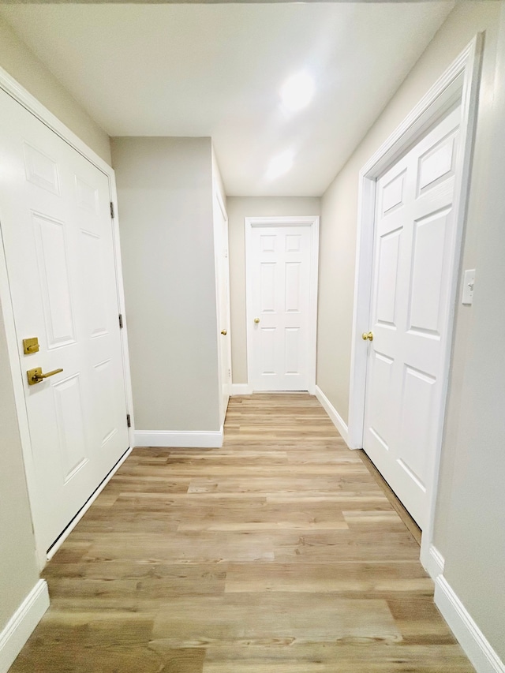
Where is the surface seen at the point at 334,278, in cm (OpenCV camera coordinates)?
(79, -56, 240)

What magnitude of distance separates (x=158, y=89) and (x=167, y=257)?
2.99 feet

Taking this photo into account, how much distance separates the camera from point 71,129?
1.38 metres

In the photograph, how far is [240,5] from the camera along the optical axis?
3.16 feet

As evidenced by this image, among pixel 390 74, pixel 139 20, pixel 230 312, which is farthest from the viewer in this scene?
pixel 230 312

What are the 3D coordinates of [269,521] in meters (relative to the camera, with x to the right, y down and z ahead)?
(0.09, 1.02, 1.37)

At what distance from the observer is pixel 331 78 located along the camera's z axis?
1264 millimetres

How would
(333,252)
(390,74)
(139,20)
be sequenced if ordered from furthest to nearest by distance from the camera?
(333,252) > (390,74) > (139,20)

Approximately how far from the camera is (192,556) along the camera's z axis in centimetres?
118

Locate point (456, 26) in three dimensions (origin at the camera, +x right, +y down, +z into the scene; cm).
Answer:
(78, -118, 95)

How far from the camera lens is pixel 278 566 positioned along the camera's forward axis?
1.13 m

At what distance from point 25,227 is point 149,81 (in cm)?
98

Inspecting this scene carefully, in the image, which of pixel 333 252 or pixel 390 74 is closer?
pixel 390 74

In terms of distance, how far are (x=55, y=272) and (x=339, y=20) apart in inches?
66.1

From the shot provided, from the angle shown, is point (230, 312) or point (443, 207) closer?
point (443, 207)

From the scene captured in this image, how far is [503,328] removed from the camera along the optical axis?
2.45 ft

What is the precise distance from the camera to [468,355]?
87cm

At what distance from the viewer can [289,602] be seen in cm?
100

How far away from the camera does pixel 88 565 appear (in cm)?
116

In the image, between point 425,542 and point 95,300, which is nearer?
point 425,542

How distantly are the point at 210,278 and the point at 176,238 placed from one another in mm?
376

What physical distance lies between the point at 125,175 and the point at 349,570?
105 inches

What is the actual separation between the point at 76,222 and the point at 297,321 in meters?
2.33
